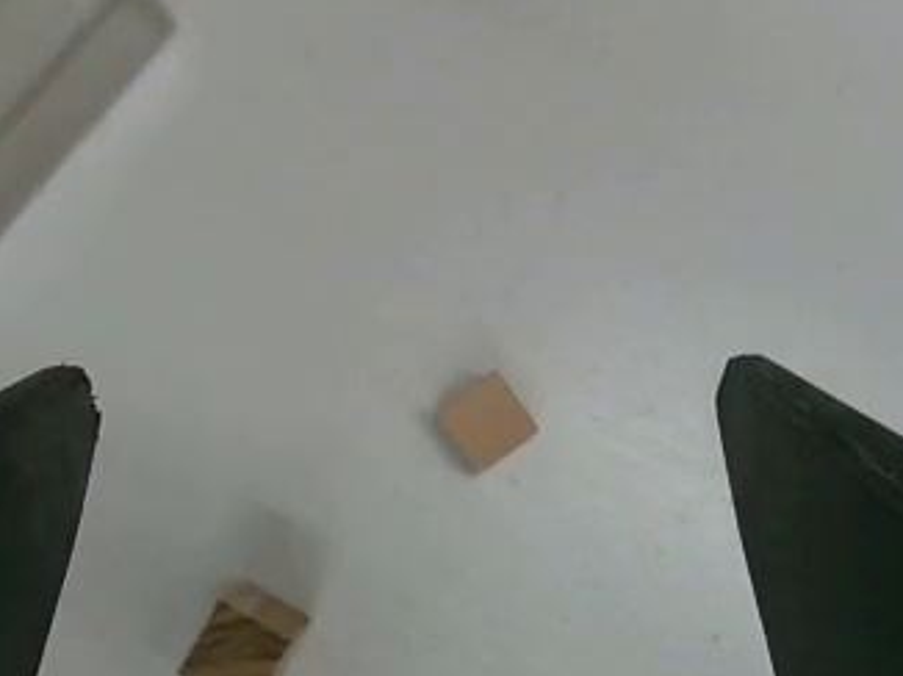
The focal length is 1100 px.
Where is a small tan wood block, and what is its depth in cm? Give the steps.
Position in the image: (236, 657)
Edge pixels: (206, 626), (281, 667)
Apparent size = √((281 - 206)² + (667 - 626)²) = 85 px
Actual size ≈ 2.9 cm
Distance from the camera = focal length × actual size / apparent size = 1100 × 2.9 / 85 = 37.5 cm
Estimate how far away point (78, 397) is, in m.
0.144
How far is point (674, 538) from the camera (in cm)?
43.7
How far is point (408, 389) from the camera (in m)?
0.449
